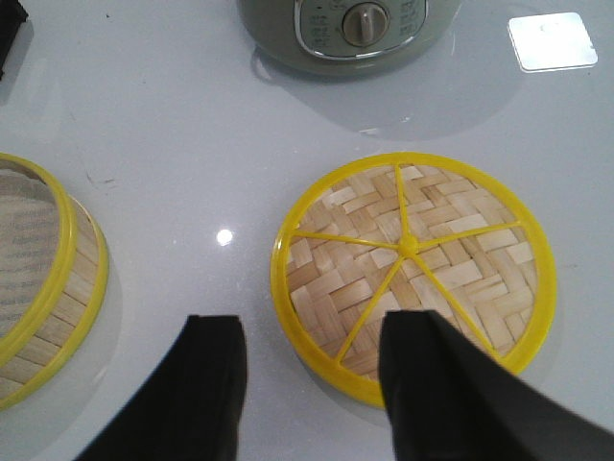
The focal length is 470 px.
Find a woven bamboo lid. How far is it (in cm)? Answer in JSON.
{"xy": [410, 230], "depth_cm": 37.2}
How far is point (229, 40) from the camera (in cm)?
56.5
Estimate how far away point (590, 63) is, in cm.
48.9
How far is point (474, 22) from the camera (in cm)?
53.6
